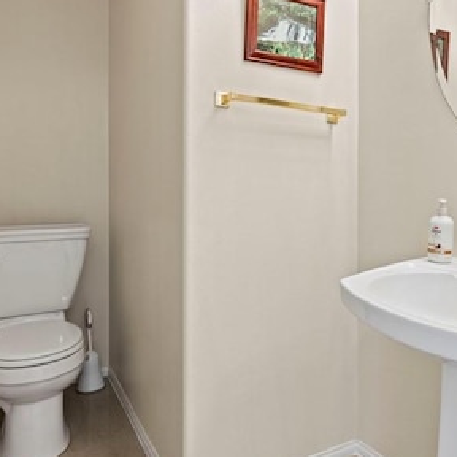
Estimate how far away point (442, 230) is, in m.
1.322
